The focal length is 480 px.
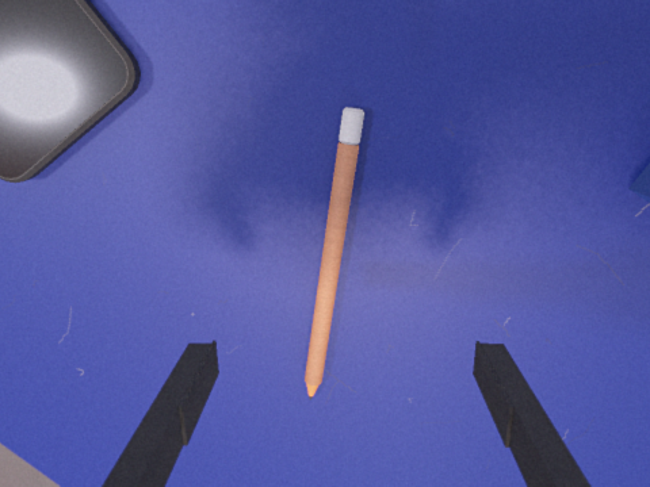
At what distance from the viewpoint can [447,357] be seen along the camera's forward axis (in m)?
0.20

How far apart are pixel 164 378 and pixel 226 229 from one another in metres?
0.08

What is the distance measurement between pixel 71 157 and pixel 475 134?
0.15 m

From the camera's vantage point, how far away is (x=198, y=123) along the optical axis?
0.18 meters

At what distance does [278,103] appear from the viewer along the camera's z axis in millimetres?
173

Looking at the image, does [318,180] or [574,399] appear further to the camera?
[574,399]

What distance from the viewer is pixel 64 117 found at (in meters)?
0.17

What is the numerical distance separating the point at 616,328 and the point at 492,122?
0.10 metres

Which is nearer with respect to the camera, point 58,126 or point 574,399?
point 58,126

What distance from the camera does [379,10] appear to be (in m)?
0.16

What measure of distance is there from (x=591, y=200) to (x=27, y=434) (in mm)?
268

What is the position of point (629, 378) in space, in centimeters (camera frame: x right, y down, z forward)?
(13.4, 5.9, 20.4)

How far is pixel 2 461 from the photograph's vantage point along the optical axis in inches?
21.66

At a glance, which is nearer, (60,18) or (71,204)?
(60,18)

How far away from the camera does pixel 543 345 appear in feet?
0.66

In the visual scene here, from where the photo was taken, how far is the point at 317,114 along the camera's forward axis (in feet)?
0.57

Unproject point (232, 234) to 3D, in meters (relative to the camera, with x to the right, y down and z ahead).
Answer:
(-0.037, -0.004, 0.190)

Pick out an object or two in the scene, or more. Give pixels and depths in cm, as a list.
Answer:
- pen [333, 244]: 18.1 cm
